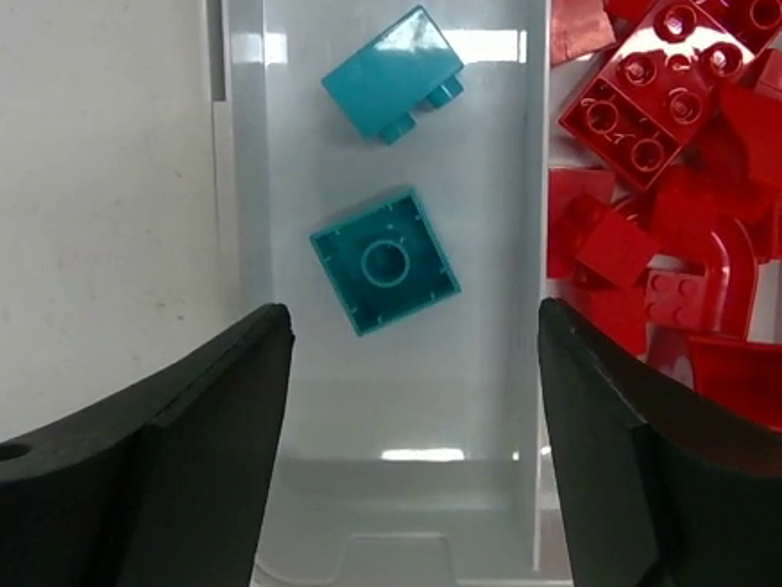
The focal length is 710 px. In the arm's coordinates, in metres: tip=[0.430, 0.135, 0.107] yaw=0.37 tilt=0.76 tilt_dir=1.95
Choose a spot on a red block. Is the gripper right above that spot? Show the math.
Red block: at (580, 24)
Going straight down, the gripper lands at: (423, 274)
Gap right in the image ≈ 0.043 m
Gap up in the image ≈ 0.068 m
Image right, in the arm's axes = (cos(yaw), sin(yaw)) = (cos(0.37), sin(0.37)) = (0.932, 0.362)
Image up, in the arm's axes = (-sin(yaw), cos(yaw)) = (-0.362, 0.932)
Move = gap right × image right + gap up × image up = 0.043 × (0.932, 0.362) + 0.068 × (-0.362, 0.932) = (0.015, 0.079) m
Goal = tip + move = (0.430, 0.135) + (0.015, 0.079) = (0.445, 0.214) m
Distance to move = √(0.015² + 0.079²) = 0.080 m
Lined up (within 0.02 m)? 0.080 ≥ 0.02, so no
